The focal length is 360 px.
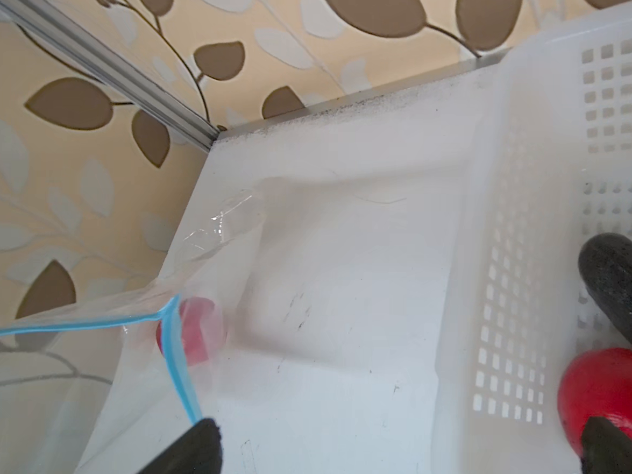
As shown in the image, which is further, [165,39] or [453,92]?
[165,39]

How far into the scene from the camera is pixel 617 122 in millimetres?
205

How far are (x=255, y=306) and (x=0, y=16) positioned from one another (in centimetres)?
48.8

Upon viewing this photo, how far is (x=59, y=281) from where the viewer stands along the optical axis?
0.608 m

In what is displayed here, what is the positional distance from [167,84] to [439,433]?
658 mm

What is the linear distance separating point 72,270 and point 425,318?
535 mm

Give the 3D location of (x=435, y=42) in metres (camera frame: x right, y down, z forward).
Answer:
(0.138, -0.210, 0.394)

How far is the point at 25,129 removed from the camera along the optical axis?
586mm

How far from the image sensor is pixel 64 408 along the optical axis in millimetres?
609

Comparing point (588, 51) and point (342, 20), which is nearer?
point (588, 51)

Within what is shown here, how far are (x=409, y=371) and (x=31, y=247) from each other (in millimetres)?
542

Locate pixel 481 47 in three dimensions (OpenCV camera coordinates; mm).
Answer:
(187, -202, 376)

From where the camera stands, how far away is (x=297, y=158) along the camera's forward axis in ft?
1.675

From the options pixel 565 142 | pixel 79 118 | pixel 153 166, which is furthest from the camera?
pixel 153 166

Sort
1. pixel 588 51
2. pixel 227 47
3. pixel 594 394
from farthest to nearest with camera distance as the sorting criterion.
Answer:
pixel 227 47, pixel 588 51, pixel 594 394

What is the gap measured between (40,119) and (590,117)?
67.3 centimetres

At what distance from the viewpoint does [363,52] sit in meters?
0.446

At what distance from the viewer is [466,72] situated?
0.390 metres

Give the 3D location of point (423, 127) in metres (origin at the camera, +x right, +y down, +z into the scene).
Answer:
(0.118, -0.112, 0.379)

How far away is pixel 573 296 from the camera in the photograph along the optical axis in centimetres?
21.8

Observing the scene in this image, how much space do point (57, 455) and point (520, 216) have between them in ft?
2.233

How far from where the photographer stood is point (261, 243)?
0.485m

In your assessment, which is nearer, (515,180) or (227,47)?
(515,180)
